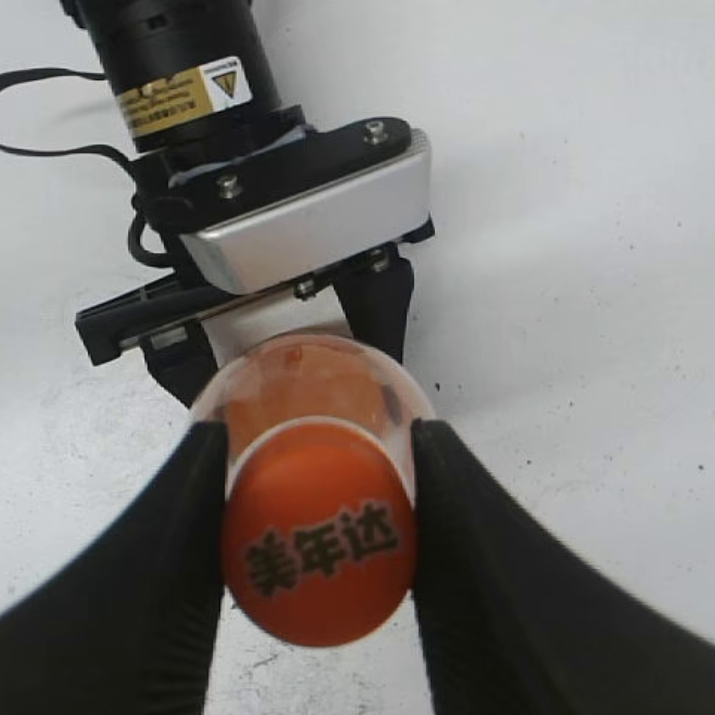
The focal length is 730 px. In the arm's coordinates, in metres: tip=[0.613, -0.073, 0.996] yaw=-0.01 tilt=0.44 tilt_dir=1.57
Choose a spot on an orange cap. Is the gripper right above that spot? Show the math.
Orange cap: at (319, 548)
Going straight down, the gripper lands at: (322, 482)
Offset right in the image ≈ -0.001 m
Offset up in the image ≈ -0.004 m
Image right, in the arm's axes = (cos(yaw), sin(yaw)) = (cos(-0.01), sin(-0.01)) = (1.000, -0.010)
Image up, in the arm's axes = (-sin(yaw), cos(yaw)) = (0.010, 1.000)
Move = offset right * image right + offset up * image up = -0.001 * (1.000, -0.010) + (-0.004) * (0.010, 1.000) = (-0.001, -0.004) m
Goal = tip + move = (0.613, -0.073) + (-0.001, -0.004) = (0.612, -0.077) m
Length of the move = sqrt((-0.001)^2 + (-0.004)^2) = 0.004 m
Lined up (within 0.02 m)? 0.004 < 0.02, so yes
